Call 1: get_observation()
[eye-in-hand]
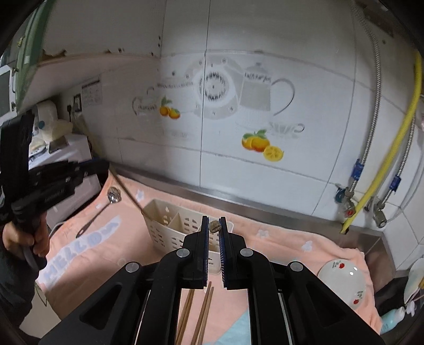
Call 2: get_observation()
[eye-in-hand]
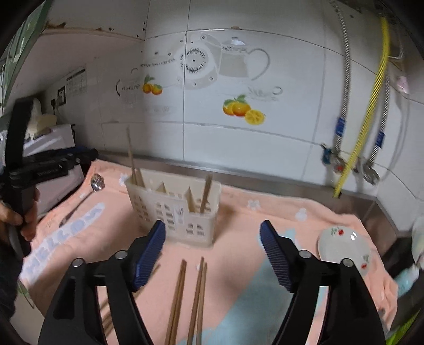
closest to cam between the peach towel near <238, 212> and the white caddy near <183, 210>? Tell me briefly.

It looks like the white caddy is nearer.

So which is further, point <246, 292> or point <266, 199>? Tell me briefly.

Point <266, 199> lies farther out.

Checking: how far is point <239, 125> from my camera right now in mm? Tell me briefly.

369 mm from the camera.

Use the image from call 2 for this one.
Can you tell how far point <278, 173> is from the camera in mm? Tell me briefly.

The camera is 405 mm from point <278, 173>.

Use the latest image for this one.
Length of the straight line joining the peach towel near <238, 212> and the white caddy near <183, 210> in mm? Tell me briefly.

Around 207 mm.

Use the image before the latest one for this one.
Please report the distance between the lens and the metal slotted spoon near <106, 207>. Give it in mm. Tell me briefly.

Depth: 516 mm.

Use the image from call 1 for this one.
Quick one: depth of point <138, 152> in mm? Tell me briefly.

It's 500 mm away.

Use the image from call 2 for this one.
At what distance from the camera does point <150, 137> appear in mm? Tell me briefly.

Roughly 444 mm.

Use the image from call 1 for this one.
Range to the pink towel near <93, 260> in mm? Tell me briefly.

It's roughly 330 mm from the lens.

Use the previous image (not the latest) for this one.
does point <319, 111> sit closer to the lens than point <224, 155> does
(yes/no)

yes

